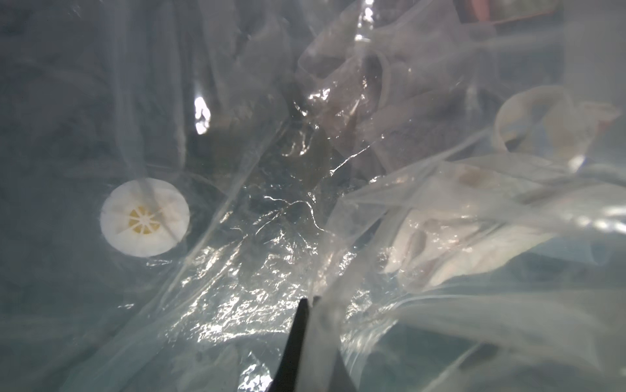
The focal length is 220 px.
- quick q: the point at (x=80, y=75) under 300 millimeters from the cam? Yes or no?
= Yes.
- quick q: the point at (x=277, y=360) under 110 millimeters from the cam? Yes or no?
= No.
- quick q: the point at (x=337, y=336) under 400 millimeters from the cam? Yes or no?
= Yes.
- Estimate the true distance between the point at (x=337, y=336) and the point at (x=277, y=360). Measure in millimeters.
= 60
